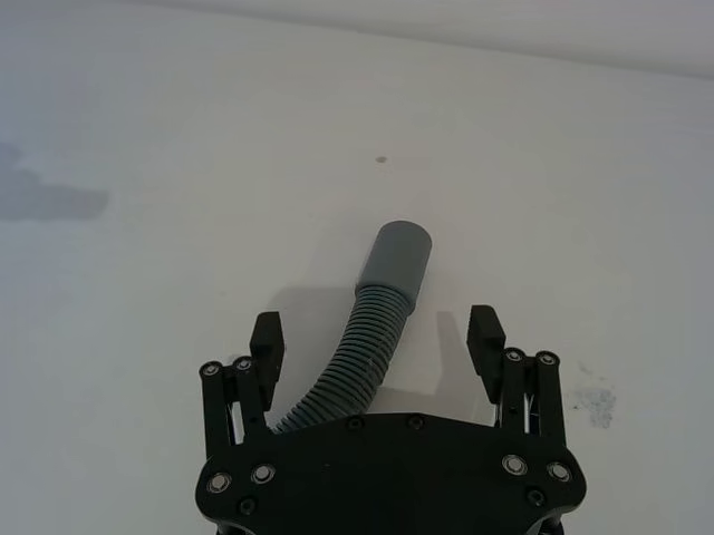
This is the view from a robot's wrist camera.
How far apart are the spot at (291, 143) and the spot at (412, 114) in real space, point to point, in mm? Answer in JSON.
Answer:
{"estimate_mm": 85}
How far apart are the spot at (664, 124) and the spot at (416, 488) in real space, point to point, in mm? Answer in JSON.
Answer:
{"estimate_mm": 305}
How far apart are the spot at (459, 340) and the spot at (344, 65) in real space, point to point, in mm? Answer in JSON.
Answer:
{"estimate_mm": 236}
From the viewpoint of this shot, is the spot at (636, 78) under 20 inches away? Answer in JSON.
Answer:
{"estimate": true}
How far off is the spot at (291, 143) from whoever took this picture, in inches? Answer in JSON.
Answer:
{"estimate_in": 11.4}
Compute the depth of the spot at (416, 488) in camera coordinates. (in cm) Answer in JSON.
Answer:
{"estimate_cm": 9.8}
